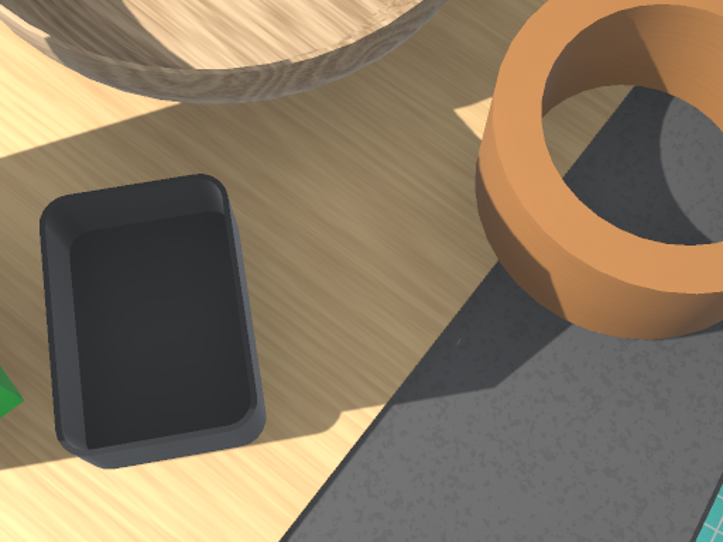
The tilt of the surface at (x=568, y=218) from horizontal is 0 deg.
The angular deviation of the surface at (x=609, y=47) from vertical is 0 deg.
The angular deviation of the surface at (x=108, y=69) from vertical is 2 deg.
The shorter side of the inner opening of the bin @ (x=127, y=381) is 5.3 cm.
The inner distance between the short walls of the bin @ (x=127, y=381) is 7.5 cm.
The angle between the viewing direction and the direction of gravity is 19 deg.
